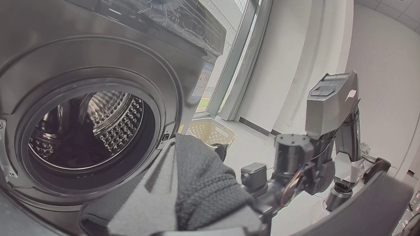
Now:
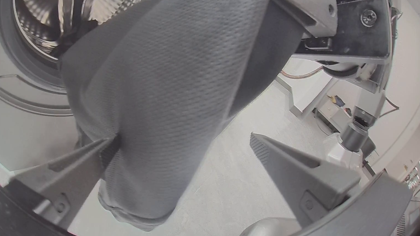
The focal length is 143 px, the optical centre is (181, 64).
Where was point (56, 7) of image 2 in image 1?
[55, 111]
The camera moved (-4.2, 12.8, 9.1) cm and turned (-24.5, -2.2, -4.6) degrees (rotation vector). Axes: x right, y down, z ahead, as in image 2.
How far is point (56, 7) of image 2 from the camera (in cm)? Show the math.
Match in image 1: (55, 111)
Lens distortion: too large to triangulate
Depth by eye ≈ 33.5 cm
